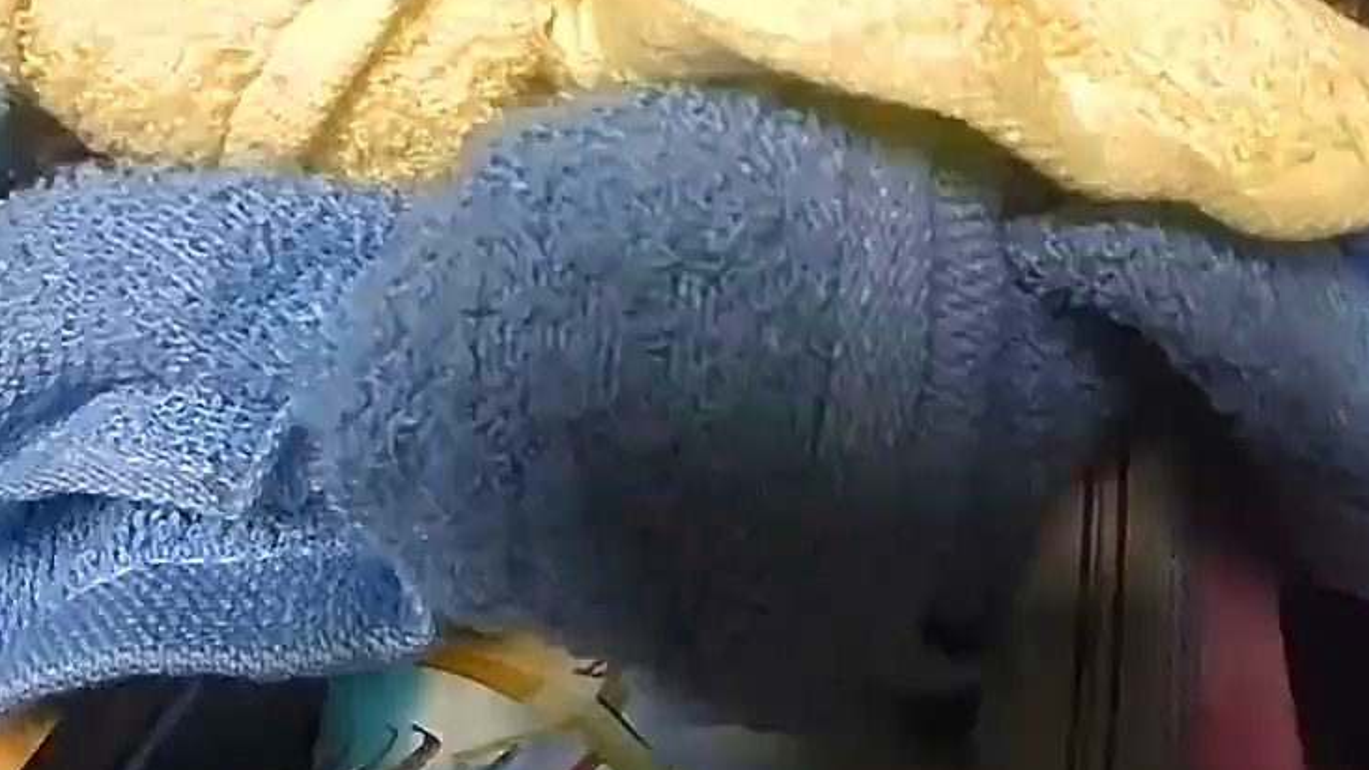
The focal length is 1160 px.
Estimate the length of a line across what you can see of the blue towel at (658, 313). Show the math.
Physical span ≈ 4.4 cm
Edges: (656, 92), (663, 681)
Span in the image = √((663 − 656)² + (681 − 92)²) = 589 px
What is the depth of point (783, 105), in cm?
8.5
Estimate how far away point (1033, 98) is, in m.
0.082
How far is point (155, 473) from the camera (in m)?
0.088
